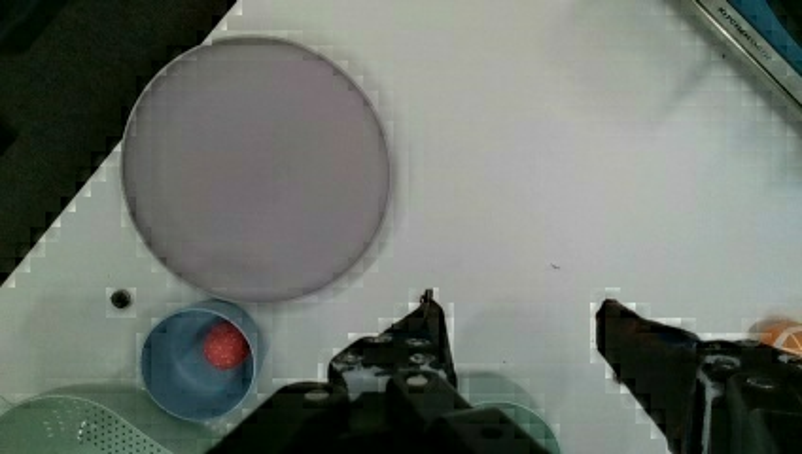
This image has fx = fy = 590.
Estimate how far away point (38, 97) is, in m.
1.216
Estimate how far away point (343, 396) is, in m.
0.108
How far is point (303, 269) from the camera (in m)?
0.499
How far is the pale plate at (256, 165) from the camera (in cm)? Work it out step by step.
True size ≈ 22.2 cm
Edges: (122, 169), (388, 169)
Size in the image = 388 - 122 = 266 px
Distance = focal length * true size / size in the image = 590 * 22.2 / 266 = 49.2 cm
